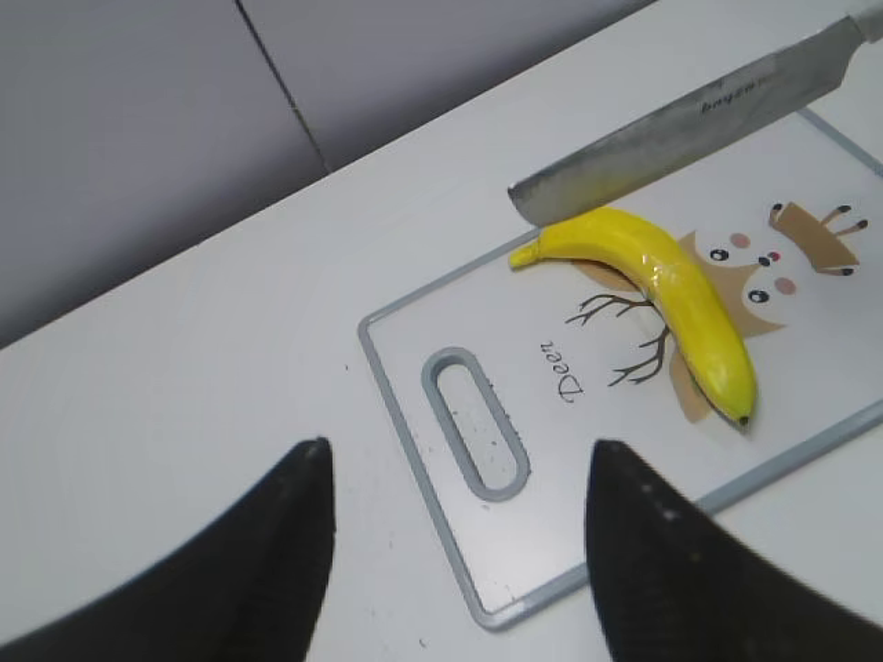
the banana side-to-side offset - right 4.1 in
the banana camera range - 17.1 in
